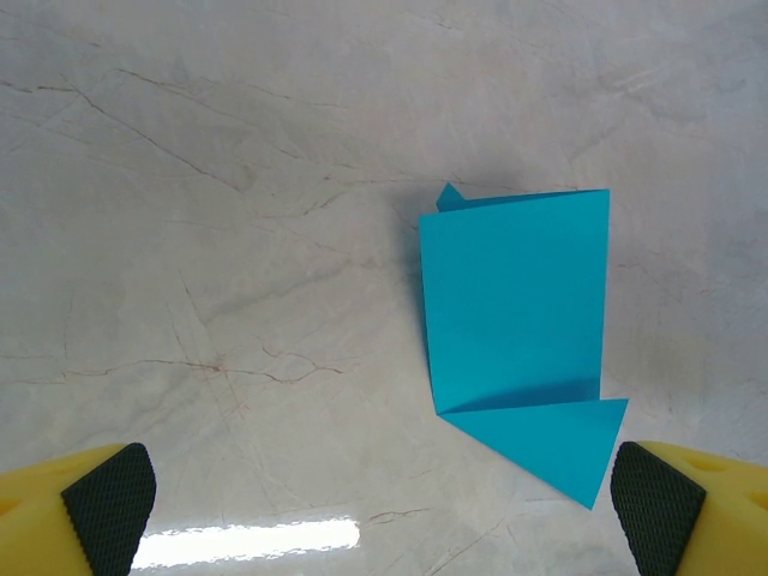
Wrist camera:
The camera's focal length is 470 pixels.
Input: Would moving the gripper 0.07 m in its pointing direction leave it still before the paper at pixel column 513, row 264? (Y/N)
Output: Y
